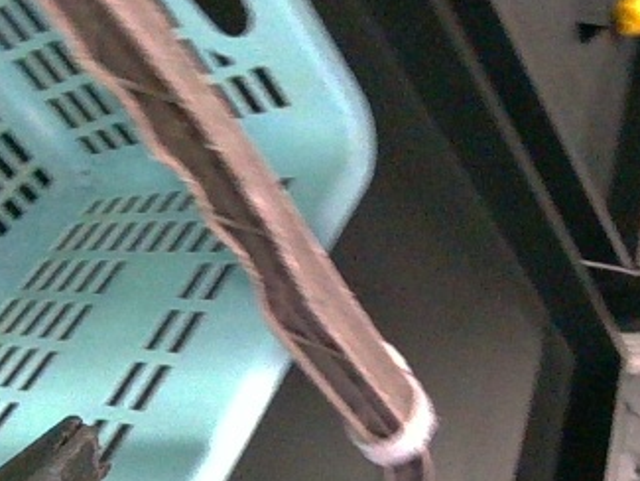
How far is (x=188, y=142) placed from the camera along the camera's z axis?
0.538 feet

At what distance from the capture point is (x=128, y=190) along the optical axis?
0.481 meters

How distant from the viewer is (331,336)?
189 mm

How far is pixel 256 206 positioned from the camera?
0.557ft

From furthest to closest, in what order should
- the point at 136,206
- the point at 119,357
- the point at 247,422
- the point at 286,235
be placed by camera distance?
the point at 136,206
the point at 119,357
the point at 247,422
the point at 286,235

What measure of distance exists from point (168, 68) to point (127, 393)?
0.210 m

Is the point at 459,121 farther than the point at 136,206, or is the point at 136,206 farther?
the point at 459,121

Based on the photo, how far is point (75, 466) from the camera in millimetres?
92

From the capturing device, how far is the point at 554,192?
1.016 m

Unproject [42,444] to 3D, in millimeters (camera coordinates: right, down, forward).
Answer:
(-32, 23, 90)

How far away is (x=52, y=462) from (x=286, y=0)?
321 mm

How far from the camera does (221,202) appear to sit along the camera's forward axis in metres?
0.170

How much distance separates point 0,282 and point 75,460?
374 millimetres

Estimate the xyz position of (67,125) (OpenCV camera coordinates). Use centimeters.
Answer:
(-14.8, -6.8, 46.9)

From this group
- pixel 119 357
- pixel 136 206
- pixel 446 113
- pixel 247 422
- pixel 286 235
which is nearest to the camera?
pixel 286 235

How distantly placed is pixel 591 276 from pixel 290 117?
2.562 ft

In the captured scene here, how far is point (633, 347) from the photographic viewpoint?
3.502 feet

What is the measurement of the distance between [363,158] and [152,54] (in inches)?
10.51

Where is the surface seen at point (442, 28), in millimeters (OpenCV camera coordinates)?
(118, -203, 762)

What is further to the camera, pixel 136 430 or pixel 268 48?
pixel 268 48

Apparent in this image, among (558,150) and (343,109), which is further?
(558,150)

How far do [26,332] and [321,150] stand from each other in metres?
0.181

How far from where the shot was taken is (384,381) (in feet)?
0.657
